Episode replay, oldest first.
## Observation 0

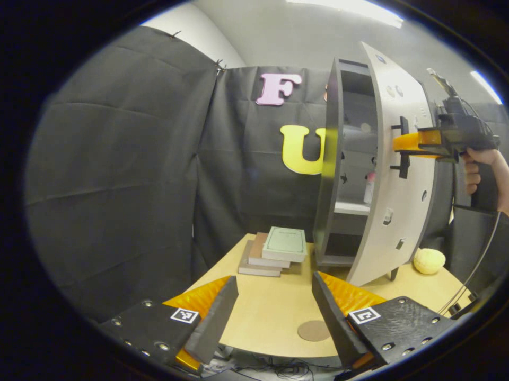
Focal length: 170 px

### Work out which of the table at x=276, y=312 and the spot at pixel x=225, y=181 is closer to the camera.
table at x=276, y=312

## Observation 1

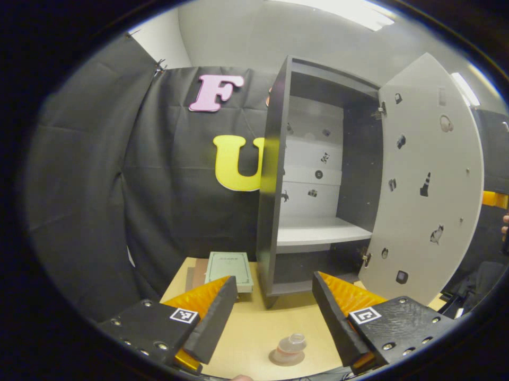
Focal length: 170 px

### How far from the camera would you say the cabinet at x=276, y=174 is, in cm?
42.3

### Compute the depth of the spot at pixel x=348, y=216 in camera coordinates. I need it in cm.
66.2

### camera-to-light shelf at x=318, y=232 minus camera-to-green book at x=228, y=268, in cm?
-8.7

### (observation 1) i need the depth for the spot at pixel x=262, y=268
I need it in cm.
53.6

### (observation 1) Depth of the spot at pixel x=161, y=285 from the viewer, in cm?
85.9

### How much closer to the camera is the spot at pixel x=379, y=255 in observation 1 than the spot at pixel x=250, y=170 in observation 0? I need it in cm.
57.9

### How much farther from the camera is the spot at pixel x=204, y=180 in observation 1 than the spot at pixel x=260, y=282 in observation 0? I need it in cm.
29.5

